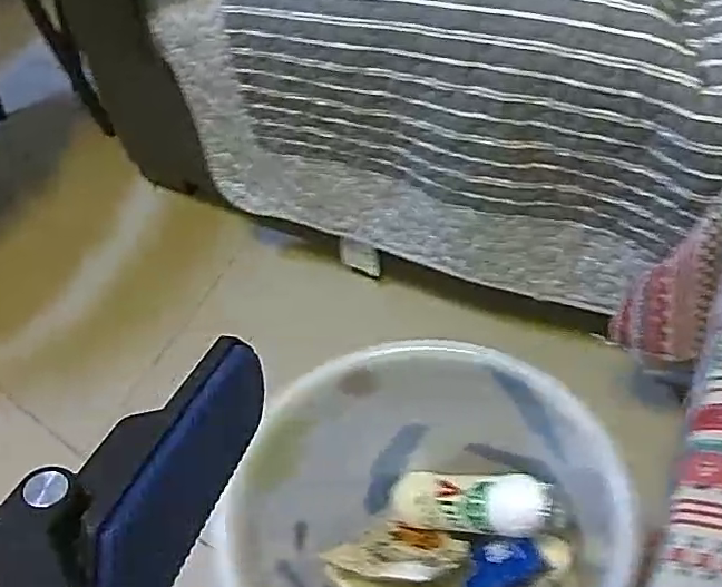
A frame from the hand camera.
Along the camera's viewing axis, point <494, 428> is 0.37 m out.
Of point <91, 270> and point <393, 432>, the more distant from the viewpoint is point <91, 270>.
The depth of point <348, 515> is 0.42 m.
distance from point <497, 488> to point <279, 328> is roughly 0.44 m
Point <244, 50> lies at roughly 0.60 m from the camera.
Point <91, 270> and point <393, 432> are 0.67 m apart.
Between point <279, 328> and point <497, 488>, the greater distance from the camera belongs to point <279, 328>.
Measured in 3D, the distance from point <494, 428> to point <244, 50> is 0.41 m.
